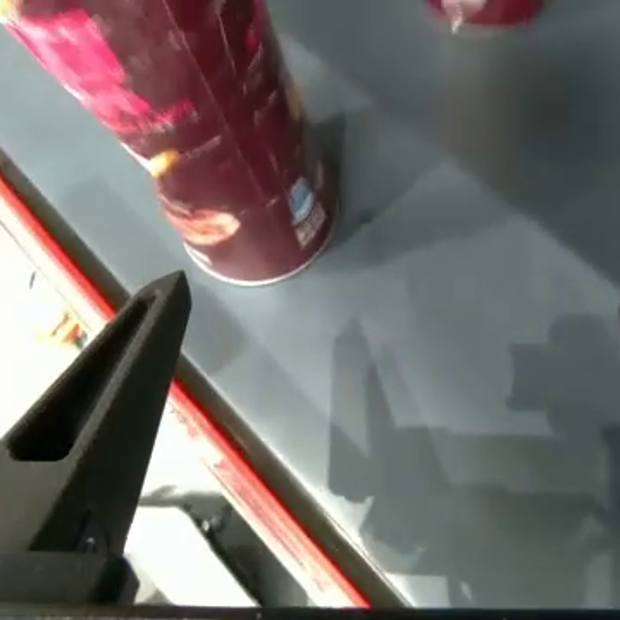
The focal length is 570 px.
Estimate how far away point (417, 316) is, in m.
0.234
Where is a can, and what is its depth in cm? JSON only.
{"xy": [167, 66], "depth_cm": 12.7}
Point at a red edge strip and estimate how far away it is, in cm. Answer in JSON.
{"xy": [247, 489], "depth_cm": 21.8}
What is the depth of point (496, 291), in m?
0.235
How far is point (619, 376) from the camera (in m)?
0.220
